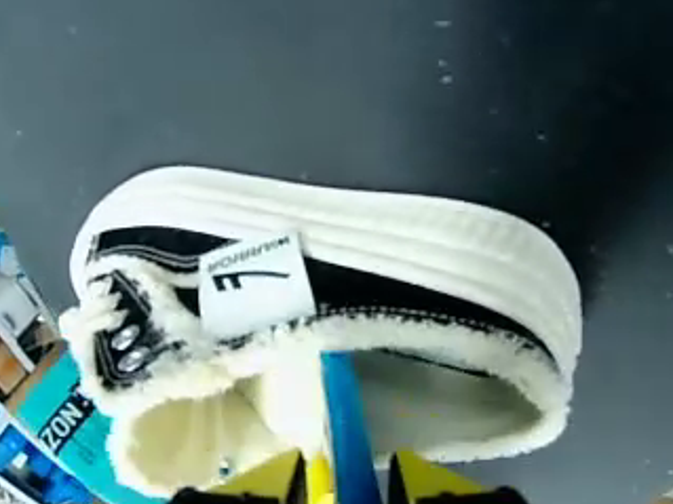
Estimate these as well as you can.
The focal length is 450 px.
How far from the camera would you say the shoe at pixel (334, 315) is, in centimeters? 11.6
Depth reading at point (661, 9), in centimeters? 7.3
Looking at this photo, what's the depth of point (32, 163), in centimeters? 27.9
